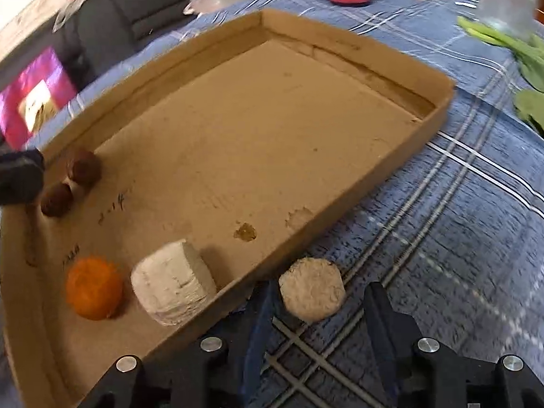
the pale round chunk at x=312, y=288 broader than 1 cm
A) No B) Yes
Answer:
B)
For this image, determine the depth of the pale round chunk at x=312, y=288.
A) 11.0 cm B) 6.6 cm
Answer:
A)
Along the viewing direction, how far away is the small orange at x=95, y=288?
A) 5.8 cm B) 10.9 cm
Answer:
B)
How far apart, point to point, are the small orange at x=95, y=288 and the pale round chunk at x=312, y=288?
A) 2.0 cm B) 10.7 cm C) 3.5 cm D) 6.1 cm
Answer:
B)
